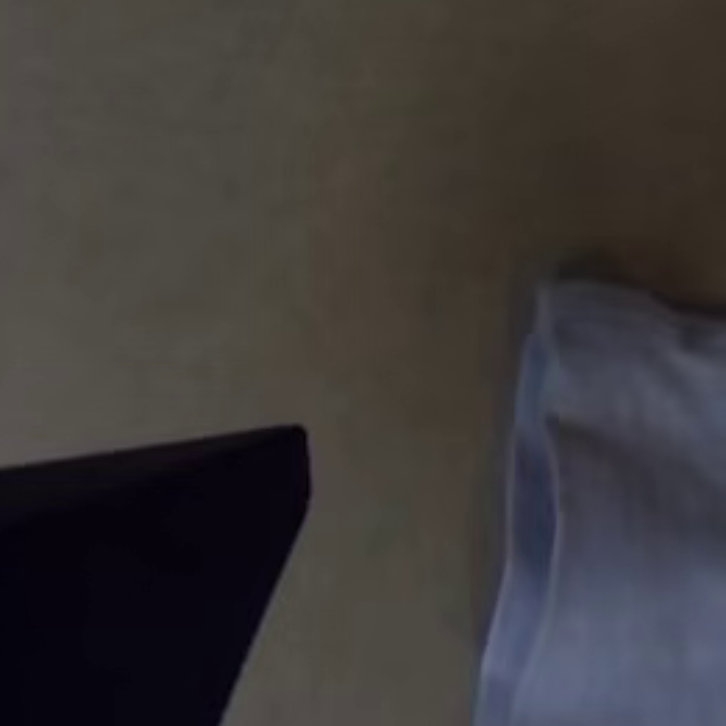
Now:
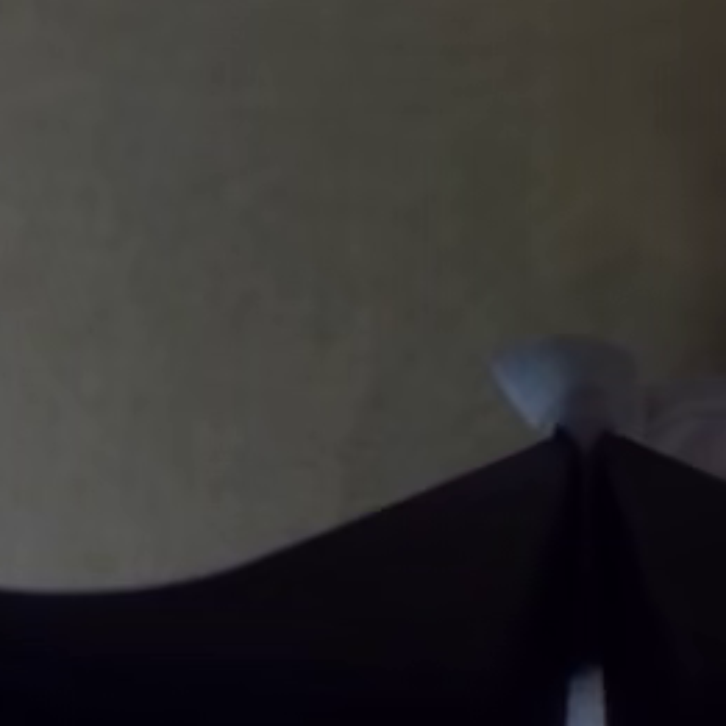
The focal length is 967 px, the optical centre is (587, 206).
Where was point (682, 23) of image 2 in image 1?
out of view
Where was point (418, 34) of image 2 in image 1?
[521, 39]
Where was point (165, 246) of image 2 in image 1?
[274, 218]
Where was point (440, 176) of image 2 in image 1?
[545, 169]
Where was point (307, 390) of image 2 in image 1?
[419, 361]
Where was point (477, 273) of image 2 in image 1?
[580, 258]
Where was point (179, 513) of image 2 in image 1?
hidden
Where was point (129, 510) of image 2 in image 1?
hidden
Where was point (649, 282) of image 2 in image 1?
out of view
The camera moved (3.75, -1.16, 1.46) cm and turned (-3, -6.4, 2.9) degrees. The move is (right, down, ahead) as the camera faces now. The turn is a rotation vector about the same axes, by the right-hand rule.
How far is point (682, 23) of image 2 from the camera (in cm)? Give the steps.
Same point in image 1: out of view, so can't triangulate
Depth ≈ 18.1 cm
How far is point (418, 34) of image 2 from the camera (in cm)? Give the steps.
Same point in image 1: (521, 39)
Lens distortion: small
Corrected for the turn = (521, 39) rotated by (3, 6.4, -2.9) degrees = (619, -12)
Disparity in x = 619 - 418 = 201 px
Pixels from centre = 619 - 587 = 32 px
Depth = (focal length · move right - pixels from centre · move ahead) / disparity = (967 · 3.75 - 32 · 1.46) / 201 = (3626.25 - 46.72) / 201 = 3579.53 / 201 = 17.8 cm
